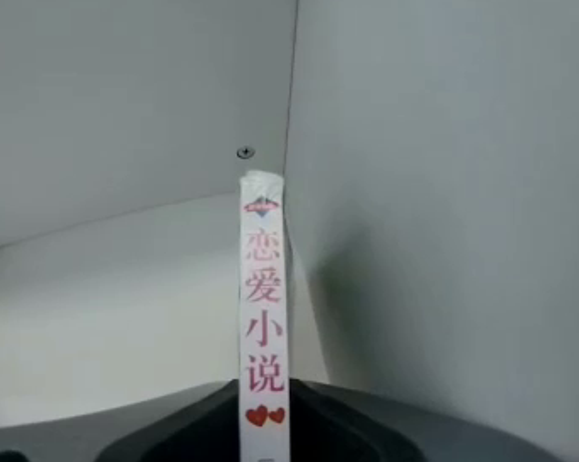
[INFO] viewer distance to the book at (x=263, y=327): 9.3 cm
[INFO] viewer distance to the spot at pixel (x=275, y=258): 10.0 cm
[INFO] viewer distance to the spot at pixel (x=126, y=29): 9.4 cm
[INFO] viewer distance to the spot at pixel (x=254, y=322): 9.3 cm
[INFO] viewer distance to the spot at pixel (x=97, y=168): 17.3 cm
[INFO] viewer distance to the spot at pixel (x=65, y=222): 21.9 cm
